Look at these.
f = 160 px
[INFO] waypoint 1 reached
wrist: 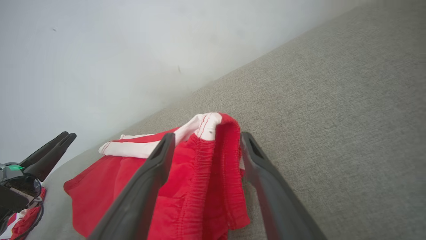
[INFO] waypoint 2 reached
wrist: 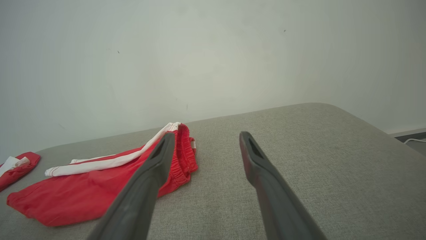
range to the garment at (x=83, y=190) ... 25.1 cm.
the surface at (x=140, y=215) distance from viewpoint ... 6.3 cm.
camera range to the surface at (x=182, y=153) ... 25.7 cm.
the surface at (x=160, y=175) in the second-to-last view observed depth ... 8.2 cm.
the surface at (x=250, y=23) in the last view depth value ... 48.3 cm.
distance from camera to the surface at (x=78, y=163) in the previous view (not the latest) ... 39.2 cm.
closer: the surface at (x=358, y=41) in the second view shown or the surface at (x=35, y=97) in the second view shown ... The surface at (x=358, y=41) in the second view shown.
